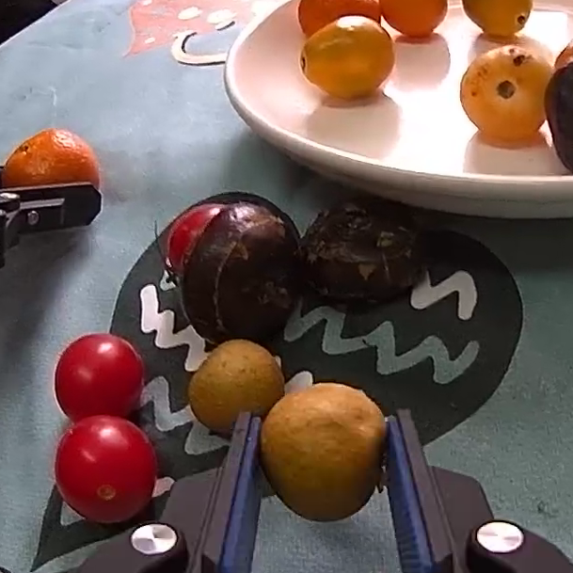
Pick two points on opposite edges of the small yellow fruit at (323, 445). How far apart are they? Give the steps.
Real size ≈ 2.8 cm
Edge pixels: (323, 382), (323, 521)
Apparent size = 521 − 382 = 139 px
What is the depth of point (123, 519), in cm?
14.1
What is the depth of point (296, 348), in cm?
18.2
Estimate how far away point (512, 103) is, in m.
0.198
